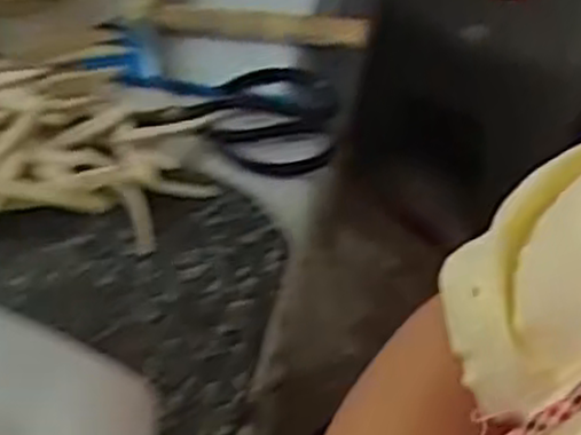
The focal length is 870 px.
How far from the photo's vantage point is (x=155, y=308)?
487mm

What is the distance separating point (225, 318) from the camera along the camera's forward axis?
485 millimetres

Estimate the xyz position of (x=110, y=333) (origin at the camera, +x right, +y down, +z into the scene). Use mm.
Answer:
(-100, 65, 478)

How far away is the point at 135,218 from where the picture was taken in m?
0.53

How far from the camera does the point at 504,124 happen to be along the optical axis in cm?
131.3

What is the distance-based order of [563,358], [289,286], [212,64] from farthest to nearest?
1. [212,64]
2. [289,286]
3. [563,358]

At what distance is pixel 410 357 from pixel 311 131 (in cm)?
29.7

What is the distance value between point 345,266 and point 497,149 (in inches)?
19.80

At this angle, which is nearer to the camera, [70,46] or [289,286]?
[289,286]

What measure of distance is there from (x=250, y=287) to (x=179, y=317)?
46mm

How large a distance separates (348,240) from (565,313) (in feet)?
2.16

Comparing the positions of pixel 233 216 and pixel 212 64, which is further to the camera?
pixel 212 64

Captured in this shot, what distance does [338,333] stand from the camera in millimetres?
869

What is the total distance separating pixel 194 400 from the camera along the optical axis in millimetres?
449

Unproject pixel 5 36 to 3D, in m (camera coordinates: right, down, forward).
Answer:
(-0.211, -0.133, 0.653)

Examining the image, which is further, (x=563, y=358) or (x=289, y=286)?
(x=289, y=286)

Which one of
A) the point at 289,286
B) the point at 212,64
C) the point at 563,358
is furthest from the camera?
the point at 212,64

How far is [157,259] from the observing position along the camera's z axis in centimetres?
51.5

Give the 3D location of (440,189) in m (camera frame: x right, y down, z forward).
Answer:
(0.227, -0.040, 1.333)

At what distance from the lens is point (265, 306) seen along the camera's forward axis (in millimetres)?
495

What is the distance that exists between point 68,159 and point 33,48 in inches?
6.17

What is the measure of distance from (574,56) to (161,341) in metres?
1.01

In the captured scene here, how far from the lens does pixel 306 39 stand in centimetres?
68.1
